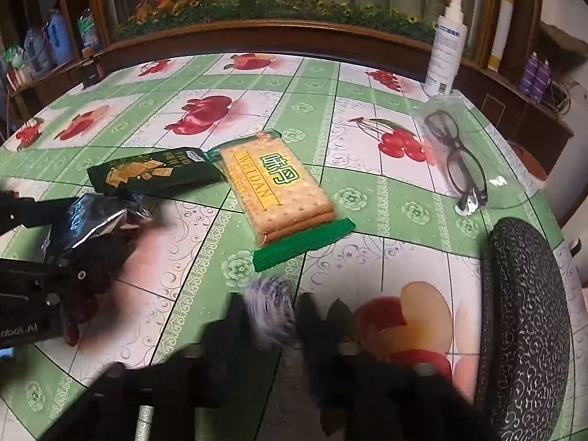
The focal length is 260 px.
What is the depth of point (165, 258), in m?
0.147
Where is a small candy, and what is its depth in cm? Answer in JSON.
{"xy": [268, 306], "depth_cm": 11.4}
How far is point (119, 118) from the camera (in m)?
0.269
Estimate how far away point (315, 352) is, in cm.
8.1
